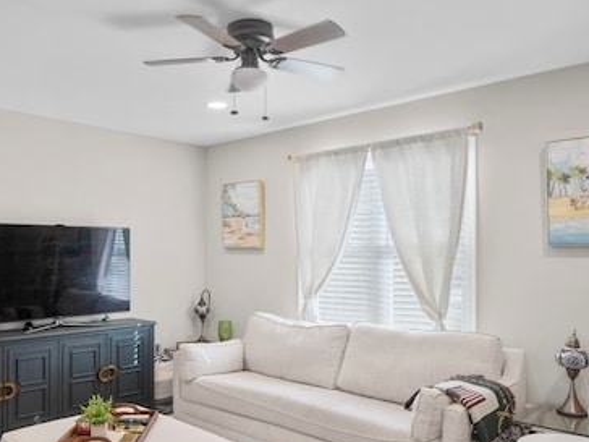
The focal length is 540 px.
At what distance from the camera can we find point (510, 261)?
3591mm

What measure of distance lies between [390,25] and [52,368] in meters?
3.21

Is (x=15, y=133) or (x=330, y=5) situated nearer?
(x=330, y=5)

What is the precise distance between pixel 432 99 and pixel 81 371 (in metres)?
3.31

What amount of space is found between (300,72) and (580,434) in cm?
236

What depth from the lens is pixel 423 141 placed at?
13.1 ft

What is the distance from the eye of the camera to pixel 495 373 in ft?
10.6

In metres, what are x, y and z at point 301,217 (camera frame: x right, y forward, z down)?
(0.05, 4.70, -0.02)

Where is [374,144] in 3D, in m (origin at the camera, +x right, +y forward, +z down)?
(0.60, 4.26, -0.57)

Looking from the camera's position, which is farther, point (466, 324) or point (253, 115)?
point (253, 115)

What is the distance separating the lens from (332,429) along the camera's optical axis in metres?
3.04

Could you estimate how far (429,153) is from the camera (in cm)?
396

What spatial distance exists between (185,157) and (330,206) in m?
1.76

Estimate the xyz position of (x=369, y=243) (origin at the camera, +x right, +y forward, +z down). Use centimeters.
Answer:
(59, 433, 19)

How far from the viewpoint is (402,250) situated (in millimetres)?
4014

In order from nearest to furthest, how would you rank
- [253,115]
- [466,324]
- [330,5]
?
[330,5], [466,324], [253,115]

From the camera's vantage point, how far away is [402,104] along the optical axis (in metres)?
4.17

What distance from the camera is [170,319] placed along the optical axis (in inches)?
203

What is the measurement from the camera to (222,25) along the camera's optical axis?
2.68 m

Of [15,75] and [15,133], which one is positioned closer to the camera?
[15,75]

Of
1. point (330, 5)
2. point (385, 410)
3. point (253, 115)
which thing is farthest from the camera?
point (253, 115)

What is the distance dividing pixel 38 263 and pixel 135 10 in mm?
2312

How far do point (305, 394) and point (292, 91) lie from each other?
2.04m
